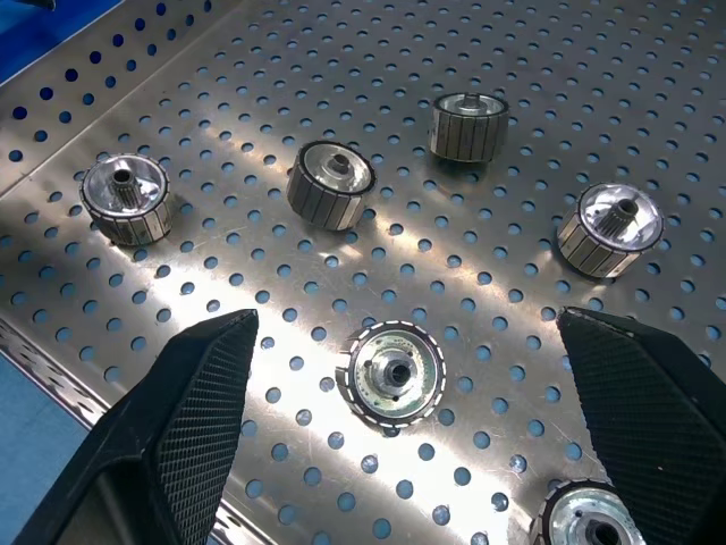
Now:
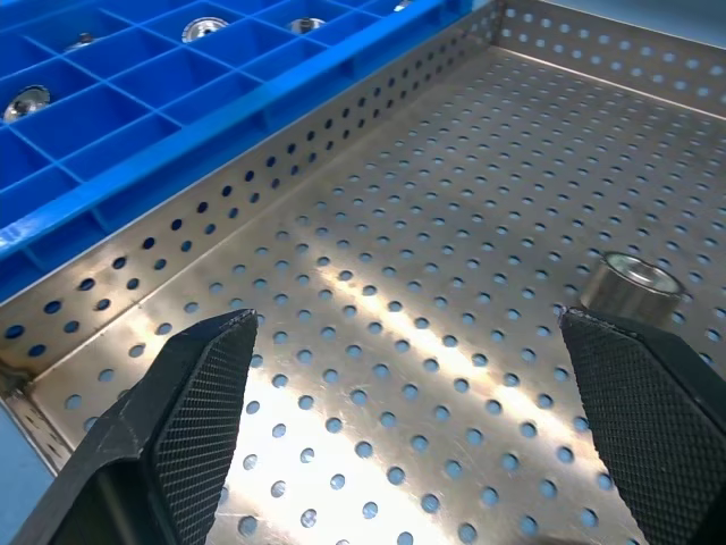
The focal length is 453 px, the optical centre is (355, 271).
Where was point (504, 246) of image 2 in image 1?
[377, 98]
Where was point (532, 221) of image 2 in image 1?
[407, 72]
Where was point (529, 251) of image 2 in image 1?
[400, 101]
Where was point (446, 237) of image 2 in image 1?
[322, 93]
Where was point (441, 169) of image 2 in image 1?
[324, 27]
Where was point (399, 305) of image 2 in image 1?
[274, 159]
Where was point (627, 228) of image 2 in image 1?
[498, 73]
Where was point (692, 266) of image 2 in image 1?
[550, 104]
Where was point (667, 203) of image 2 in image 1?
[540, 46]
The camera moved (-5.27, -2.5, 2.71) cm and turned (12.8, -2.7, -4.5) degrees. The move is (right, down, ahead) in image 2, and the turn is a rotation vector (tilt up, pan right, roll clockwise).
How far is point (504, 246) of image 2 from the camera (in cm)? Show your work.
Same point in image 1: (377, 98)
Lens distortion: small
Without the rotation = (377, 98) rotated by (-12.8, 2.7, 4.5) degrees = (406, 209)
Parallax in x = 406 - 504 = -98 px
Pixels from centre = 406 - 355 = 51 px
Depth = (focal length * move right - pixels from centre * move ahead) / parallax = (453 * (-5.27) - 51 * 2.71) / (-98) = (-2387.31 - 138.21) / (-98) = -2525.52 / (-98) = 25.8 cm
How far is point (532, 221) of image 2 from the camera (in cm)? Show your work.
Same point in image 1: (407, 72)
Lens distortion: small
Without the rotation = (407, 72) rotated by (-12.8, 2.7, 4.5) degrees = (435, 188)
Parallax in x = 435 - 532 = -97 px
Pixels from centre = 435 - 355 = 80 px
Depth = (focal length * move right - pixels from centre * move ahead) / parallax = (453 * (-5.27) - 80 * 2.71) / (-97) = (-2387.31 - 216.8) / (-97) = -2604.11 / (-97) = 26.8 cm
